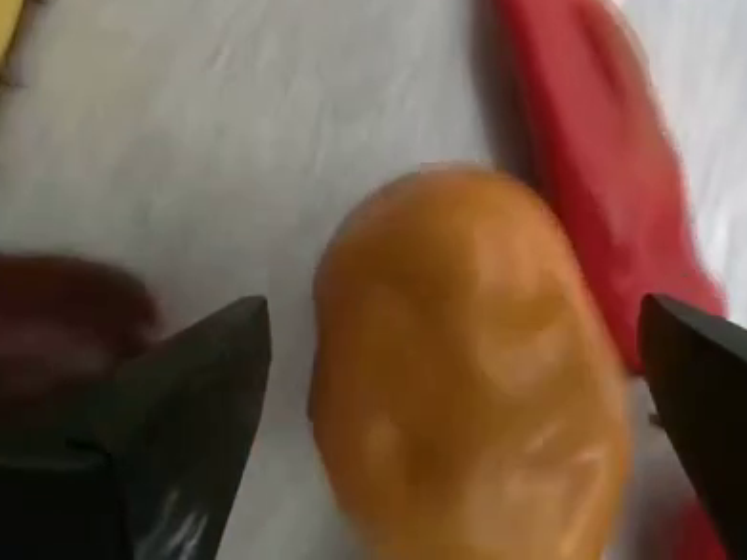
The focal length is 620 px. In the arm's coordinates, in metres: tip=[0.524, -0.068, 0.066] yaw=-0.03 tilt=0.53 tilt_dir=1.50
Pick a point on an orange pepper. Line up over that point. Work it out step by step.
Orange pepper: at (467, 369)
Where the gripper would land: (453, 325)
Error right in the image ≈ 0.002 m
Error up in the image ≈ -0.008 m
Image right, in the arm's axes = (cos(yaw), sin(yaw)) = (cos(-0.03), sin(-0.03)) = (1.000, -0.030)
Image up, in the arm's axes = (-sin(yaw), cos(yaw)) = (0.030, 1.000)
Move = error right * image right + error up * image up = 0.002 * (1.000, -0.030) + (-0.008) * (0.030, 1.000) = (0.002, -0.008) m
Target = tip + move = (0.524, -0.068) + (0.002, -0.008) = (0.526, -0.076) m
Distance to move = sqrt(0.002^2 + (-0.008)^2) = 0.008 m
Lined up to begin with (within 0.02 m)? 0.008 < 0.02, so yes
